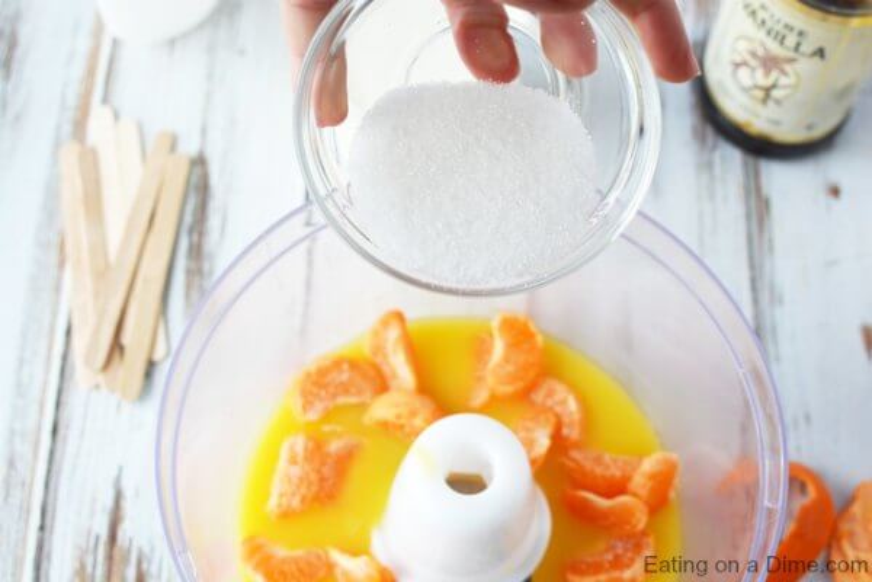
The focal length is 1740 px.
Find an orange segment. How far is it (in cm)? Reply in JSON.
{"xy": [334, 386], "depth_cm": 71.9}
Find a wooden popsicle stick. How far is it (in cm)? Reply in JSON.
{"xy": [154, 275], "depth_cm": 74.1}
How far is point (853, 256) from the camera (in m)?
0.756
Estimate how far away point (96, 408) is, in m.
0.726
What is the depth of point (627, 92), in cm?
63.8
